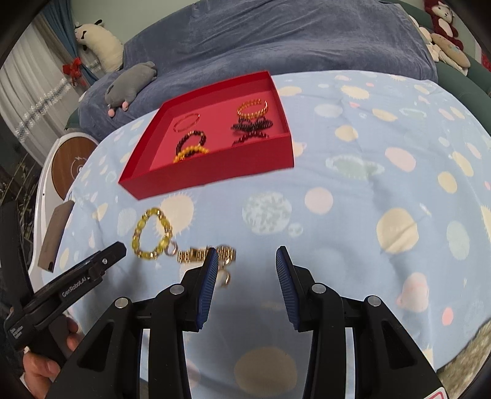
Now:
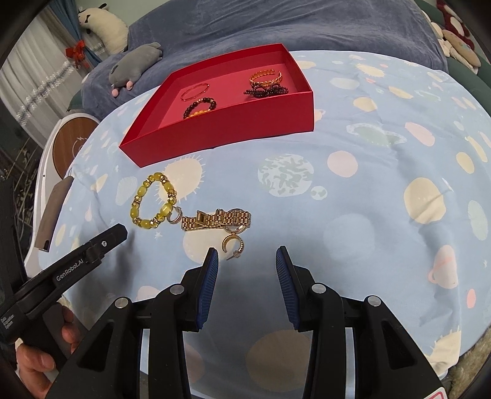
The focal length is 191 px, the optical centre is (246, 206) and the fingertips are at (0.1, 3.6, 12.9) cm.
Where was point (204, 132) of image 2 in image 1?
[195, 172]
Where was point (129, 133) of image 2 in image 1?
[125, 170]
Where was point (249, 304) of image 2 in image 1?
[237, 326]
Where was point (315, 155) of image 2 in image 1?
[294, 192]
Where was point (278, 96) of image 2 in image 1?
[261, 137]
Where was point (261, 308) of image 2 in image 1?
[247, 329]
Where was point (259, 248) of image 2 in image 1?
[244, 280]
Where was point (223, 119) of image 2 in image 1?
[211, 162]
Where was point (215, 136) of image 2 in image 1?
[205, 176]
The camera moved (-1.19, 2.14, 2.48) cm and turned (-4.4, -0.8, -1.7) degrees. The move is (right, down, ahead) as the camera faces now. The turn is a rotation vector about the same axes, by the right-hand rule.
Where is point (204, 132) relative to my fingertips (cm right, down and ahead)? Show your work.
Match in image 1: (195, 172)
Lens distortion: too large to triangulate
Depth by eye ≈ 19.3 cm
Right of the camera ≈ -4.5 cm
Down from the camera ≈ -8.1 cm
From the fingertips = (right, down, depth) − fingertips = (-4.5, -8.1, 19.3) − (0.1, 3.6, 12.9) = (-4.6, -11.7, 6.4) cm
Between the fingers? no
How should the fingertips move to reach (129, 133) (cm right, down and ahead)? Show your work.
Match in image 1: (125, 170)
Lens distortion: too large to triangulate
Depth by eye ≈ 21.9 cm
Right of the camera ≈ -16.7 cm
Down from the camera ≈ -10.4 cm
From the fingertips = (right, down, depth) − fingertips = (-16.7, -10.4, 21.9) − (0.1, 3.6, 12.9) = (-16.8, -14.0, 9.0) cm
Between the fingers? no
